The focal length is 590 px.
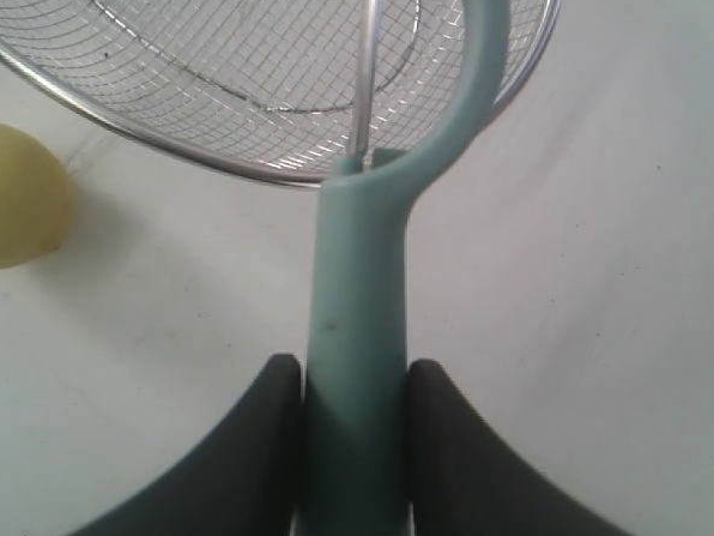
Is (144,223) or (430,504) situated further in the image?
(144,223)

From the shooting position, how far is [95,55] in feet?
0.889

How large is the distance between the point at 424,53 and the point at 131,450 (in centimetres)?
22.5

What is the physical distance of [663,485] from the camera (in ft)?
0.915

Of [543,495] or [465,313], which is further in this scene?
[465,313]

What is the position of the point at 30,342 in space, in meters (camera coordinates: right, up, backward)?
(-0.145, -0.033, -0.266)

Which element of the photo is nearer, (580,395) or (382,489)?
(382,489)

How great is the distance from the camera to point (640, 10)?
29.0 cm

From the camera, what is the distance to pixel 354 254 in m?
0.112

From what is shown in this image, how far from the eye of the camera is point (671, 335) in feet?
0.927

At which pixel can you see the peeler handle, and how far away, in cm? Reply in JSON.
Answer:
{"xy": [359, 344], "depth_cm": 11.0}

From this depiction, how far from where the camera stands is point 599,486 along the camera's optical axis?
27.7 centimetres

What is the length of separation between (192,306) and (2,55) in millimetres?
123

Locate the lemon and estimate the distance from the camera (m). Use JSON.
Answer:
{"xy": [14, 194], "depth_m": 0.218}

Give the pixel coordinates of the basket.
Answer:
[211,140]

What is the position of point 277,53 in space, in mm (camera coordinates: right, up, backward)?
(-38, 101, -276)

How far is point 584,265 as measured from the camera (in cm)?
28.2

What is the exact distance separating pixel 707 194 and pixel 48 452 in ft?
1.070

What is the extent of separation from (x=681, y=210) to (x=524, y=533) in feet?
0.878

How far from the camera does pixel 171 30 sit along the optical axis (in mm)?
274
